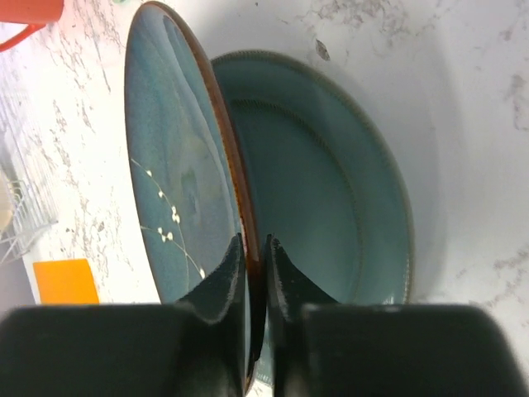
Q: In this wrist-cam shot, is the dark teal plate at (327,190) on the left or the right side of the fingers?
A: Aligning the TCP with the dark teal plate at (327,190) requires a shift to the right.
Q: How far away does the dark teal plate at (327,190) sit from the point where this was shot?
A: Seen from the camera, the dark teal plate at (327,190) lies at a depth of 7 inches.
